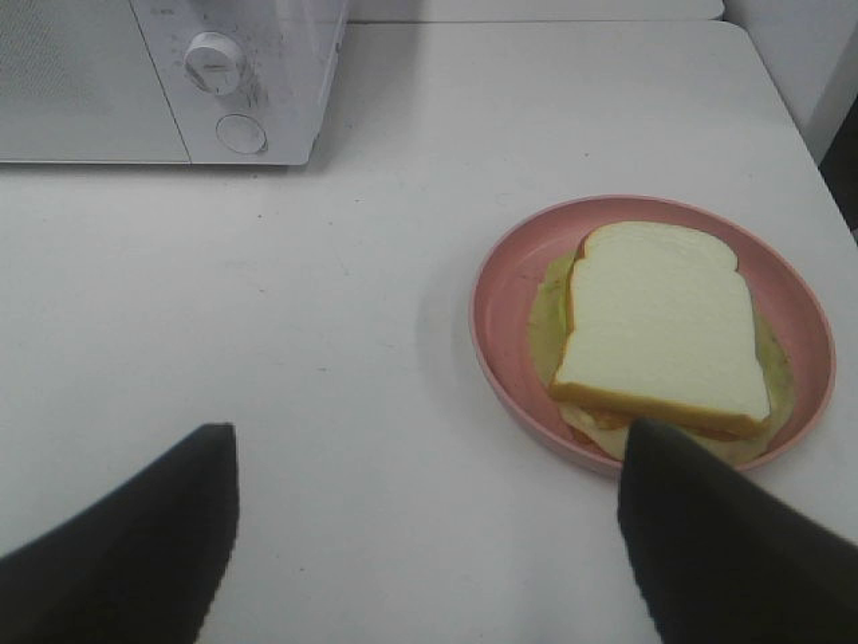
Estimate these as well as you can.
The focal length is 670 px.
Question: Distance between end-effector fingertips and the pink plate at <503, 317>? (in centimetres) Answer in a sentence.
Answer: It measures 31.4 cm.

